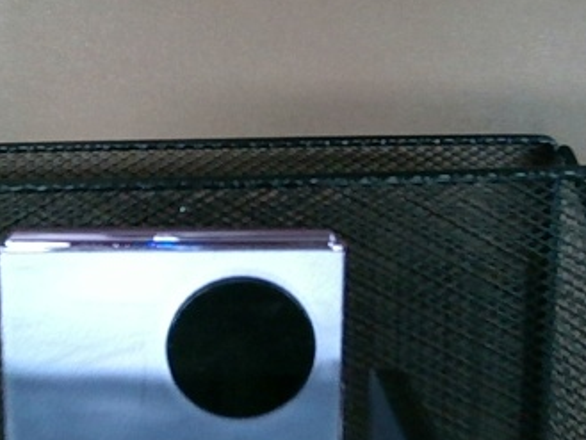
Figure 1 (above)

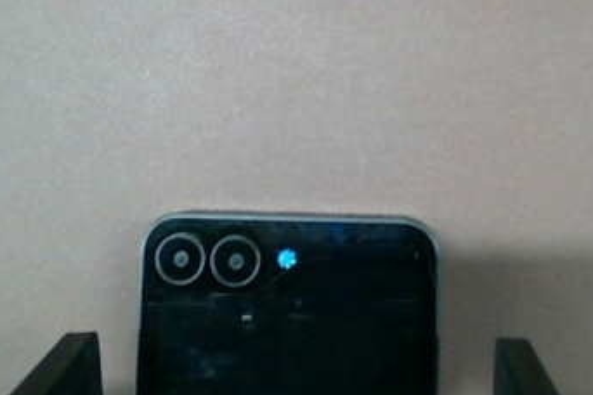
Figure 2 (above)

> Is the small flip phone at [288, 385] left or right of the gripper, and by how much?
left 0.3 centimeters
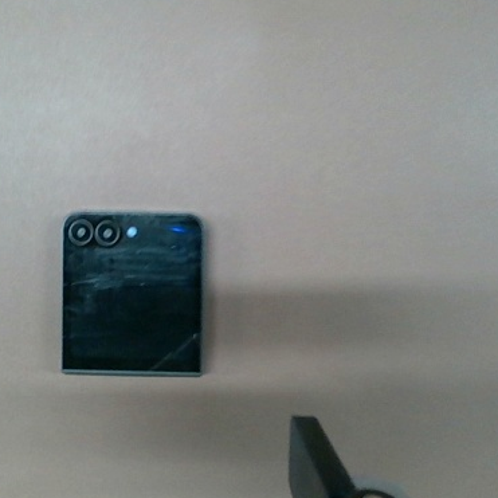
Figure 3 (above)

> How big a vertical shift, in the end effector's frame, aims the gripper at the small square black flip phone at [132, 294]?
up 2.0 centimeters
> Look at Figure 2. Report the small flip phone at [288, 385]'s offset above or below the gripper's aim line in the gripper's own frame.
down 0.5 centimeters
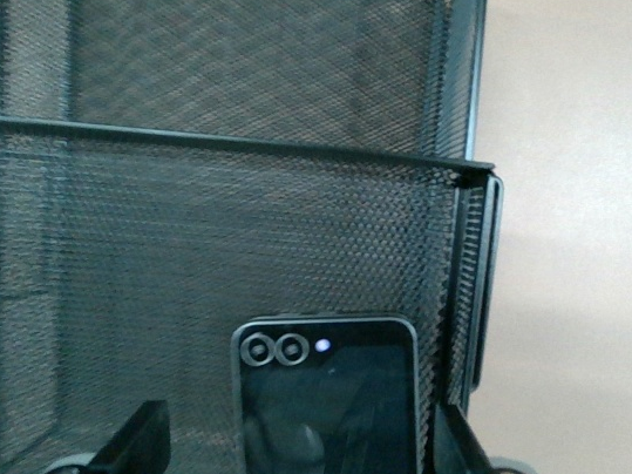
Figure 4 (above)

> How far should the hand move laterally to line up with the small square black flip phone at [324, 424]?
right 0.6 centimeters
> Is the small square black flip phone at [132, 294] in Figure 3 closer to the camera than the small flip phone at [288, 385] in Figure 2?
no
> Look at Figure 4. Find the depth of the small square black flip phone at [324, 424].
17.6 centimeters
